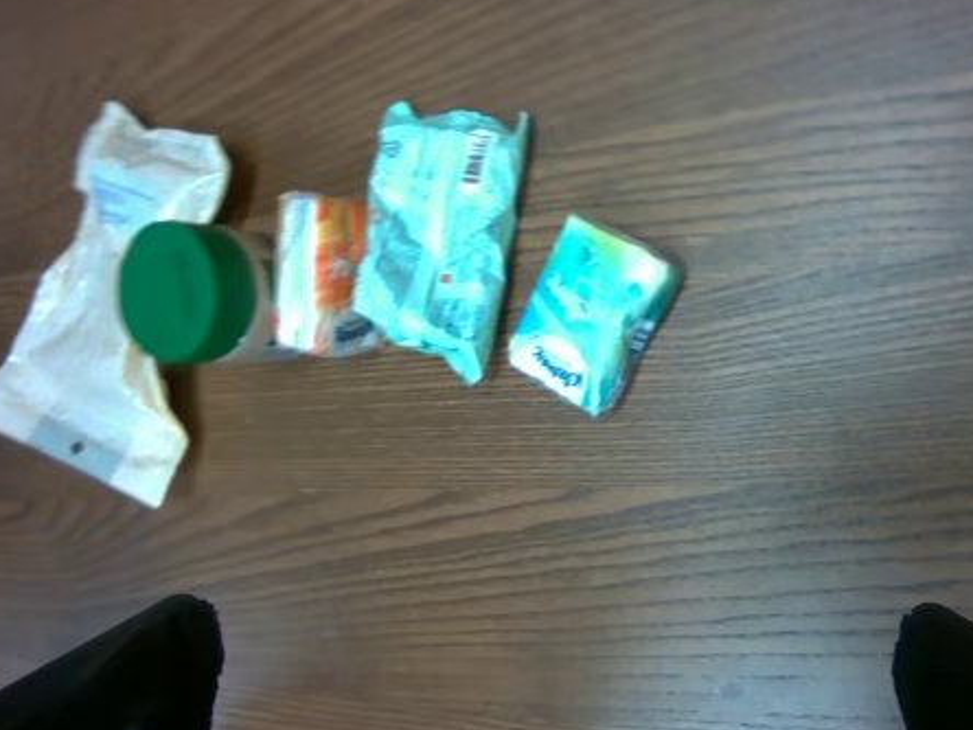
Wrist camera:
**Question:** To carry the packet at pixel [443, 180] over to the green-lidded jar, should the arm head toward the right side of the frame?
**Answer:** no

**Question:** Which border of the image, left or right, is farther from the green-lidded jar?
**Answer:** right

